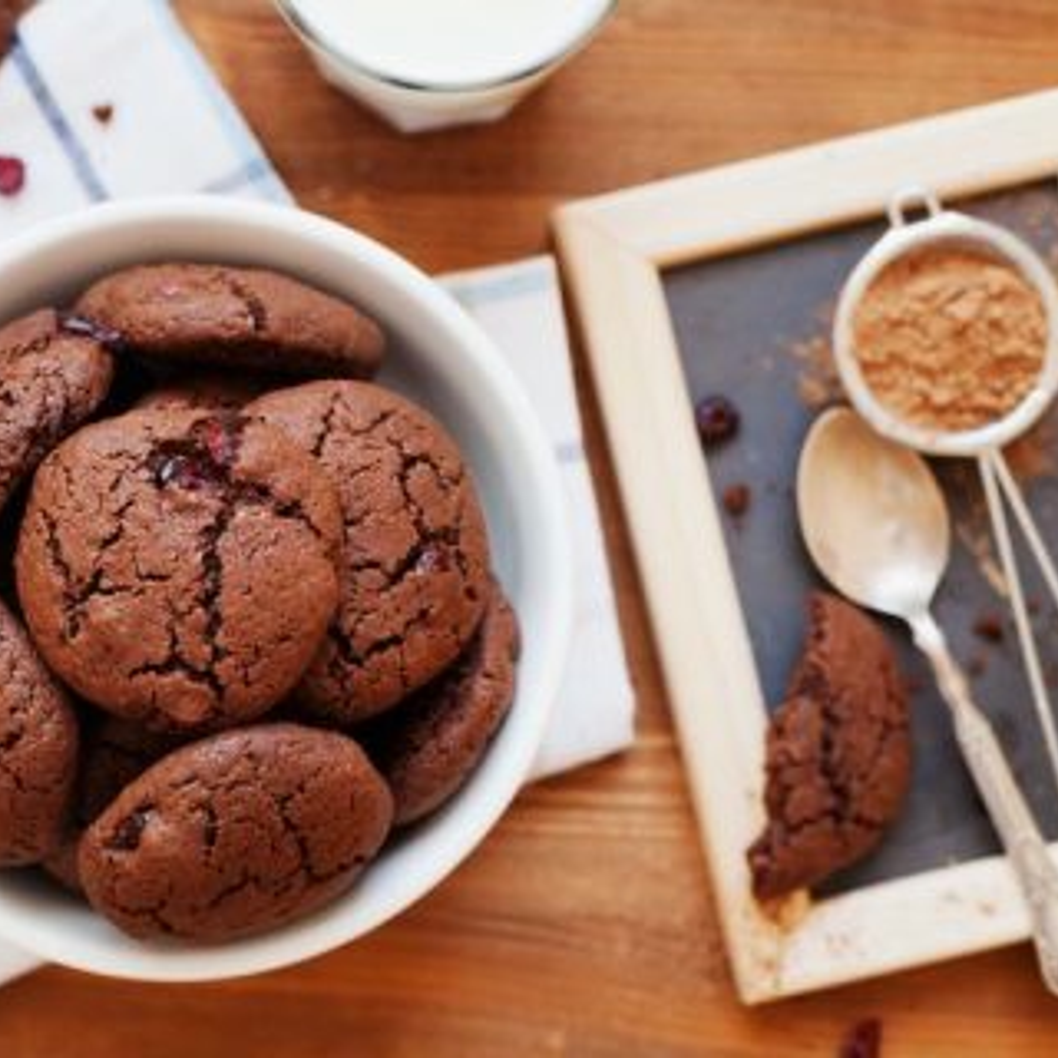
- Let me know the depth of the white bowl rim.
- Approx. 620 millimetres.
- From the camera's viewpoint, is the spot at pixel [276, 517] closer in than the spot at pixel [725, 666]? (Y/N)
- Y.
- Depth reading at the chocolate cookie at [388, 543]?
- Approx. 603 millimetres.
- Could you check if the white ceramic bowl at [414, 371] is closer to the camera than 1000 millimetres? (Y/N)
- Y.
